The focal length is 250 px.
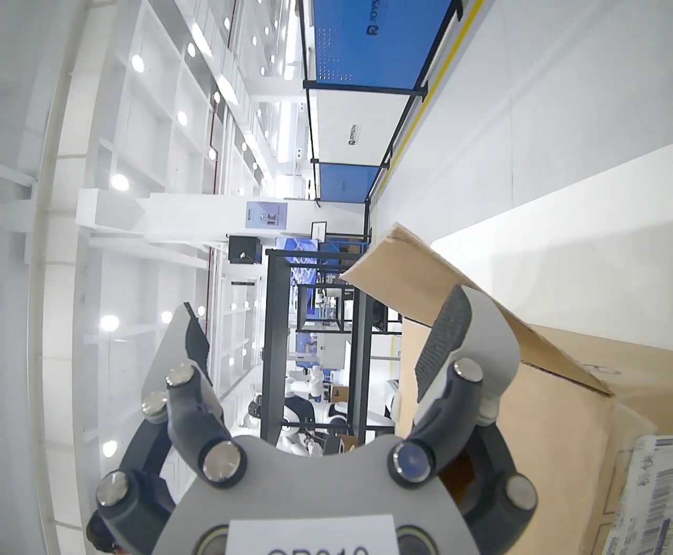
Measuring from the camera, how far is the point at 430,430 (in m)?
0.063

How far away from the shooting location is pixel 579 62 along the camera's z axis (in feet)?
2.619

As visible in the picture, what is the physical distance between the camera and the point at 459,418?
6.5 centimetres

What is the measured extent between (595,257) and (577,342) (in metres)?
0.092

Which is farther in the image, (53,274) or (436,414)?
(53,274)

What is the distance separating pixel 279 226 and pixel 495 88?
2888mm

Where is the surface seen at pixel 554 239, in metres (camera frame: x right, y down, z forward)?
(0.283, -0.057, 0.299)

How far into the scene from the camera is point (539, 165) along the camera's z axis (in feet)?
3.362

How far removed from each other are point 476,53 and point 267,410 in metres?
2.325

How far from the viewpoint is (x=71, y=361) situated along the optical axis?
2.591 metres

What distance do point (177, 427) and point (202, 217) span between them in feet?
13.308

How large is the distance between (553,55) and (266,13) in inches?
246.69

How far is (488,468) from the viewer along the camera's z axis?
7.0 centimetres

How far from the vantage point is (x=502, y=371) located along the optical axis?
0.251 ft

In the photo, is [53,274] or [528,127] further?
[53,274]

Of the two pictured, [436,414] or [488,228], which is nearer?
[436,414]

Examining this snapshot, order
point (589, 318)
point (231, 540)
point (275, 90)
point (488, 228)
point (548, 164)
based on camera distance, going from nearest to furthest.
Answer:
point (231, 540) → point (589, 318) → point (488, 228) → point (548, 164) → point (275, 90)

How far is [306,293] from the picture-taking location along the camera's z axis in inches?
74.36

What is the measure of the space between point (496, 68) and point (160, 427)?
203.8 centimetres

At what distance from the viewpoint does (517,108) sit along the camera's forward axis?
115.0 cm

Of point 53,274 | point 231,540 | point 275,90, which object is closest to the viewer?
point 231,540

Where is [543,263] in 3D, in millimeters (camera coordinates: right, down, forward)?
(283, -27, 319)

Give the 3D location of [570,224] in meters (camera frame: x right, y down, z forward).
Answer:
(0.283, -0.071, 0.276)
